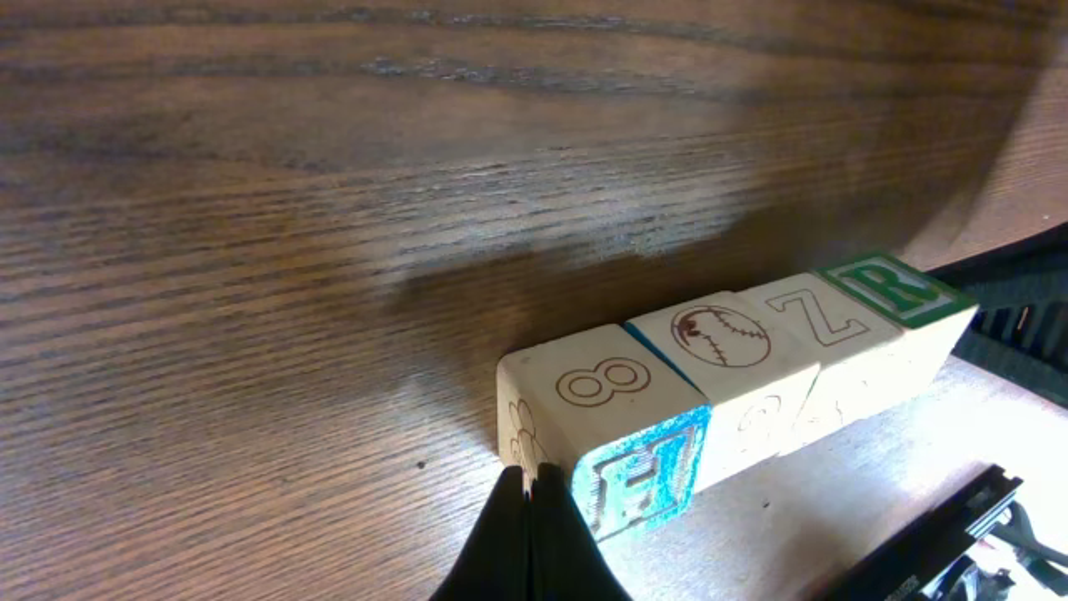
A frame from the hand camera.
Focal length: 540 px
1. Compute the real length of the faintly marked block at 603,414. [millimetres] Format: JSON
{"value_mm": 46}
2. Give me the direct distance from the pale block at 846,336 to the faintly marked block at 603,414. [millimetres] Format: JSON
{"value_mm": 66}
